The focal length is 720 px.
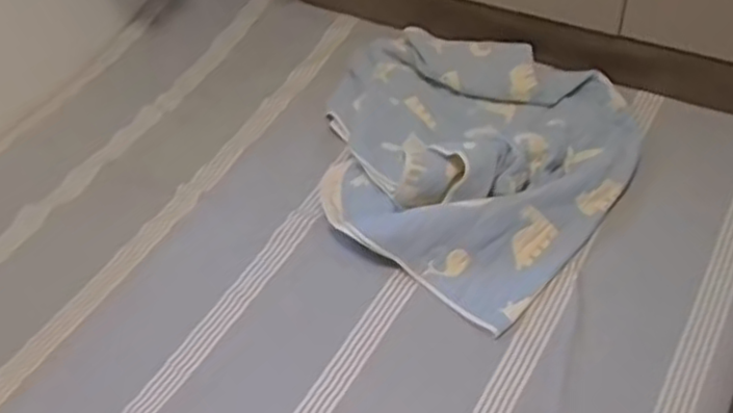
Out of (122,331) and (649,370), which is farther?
(122,331)

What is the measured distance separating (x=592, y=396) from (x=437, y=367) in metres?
0.281

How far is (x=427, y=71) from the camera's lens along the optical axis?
57.13 inches

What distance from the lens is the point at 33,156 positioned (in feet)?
4.781

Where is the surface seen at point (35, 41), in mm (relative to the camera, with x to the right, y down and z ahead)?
(-645, -316, 1481)

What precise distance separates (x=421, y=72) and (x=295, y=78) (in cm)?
29.3

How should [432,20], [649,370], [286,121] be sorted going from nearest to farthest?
[649,370], [286,121], [432,20]

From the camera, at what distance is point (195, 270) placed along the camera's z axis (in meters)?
1.309

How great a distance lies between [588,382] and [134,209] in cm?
85.7

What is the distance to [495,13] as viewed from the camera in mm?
1478

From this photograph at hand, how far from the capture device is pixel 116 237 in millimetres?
1331

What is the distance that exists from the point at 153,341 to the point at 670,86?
107.6 cm

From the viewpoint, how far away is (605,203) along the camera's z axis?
1.245m

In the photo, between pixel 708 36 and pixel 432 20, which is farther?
pixel 432 20

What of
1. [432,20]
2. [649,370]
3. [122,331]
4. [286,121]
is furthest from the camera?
[432,20]

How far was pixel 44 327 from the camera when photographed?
1.267 metres

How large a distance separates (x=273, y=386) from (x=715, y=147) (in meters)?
0.956

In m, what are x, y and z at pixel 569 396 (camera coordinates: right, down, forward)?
(0.295, 0.277, 1.005)

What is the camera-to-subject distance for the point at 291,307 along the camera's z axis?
49.73 inches

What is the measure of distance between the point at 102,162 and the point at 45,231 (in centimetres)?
16.8

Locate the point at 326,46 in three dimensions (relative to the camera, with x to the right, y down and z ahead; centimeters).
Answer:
(-8.3, -34.1, 161.3)

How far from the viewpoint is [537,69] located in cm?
141.7
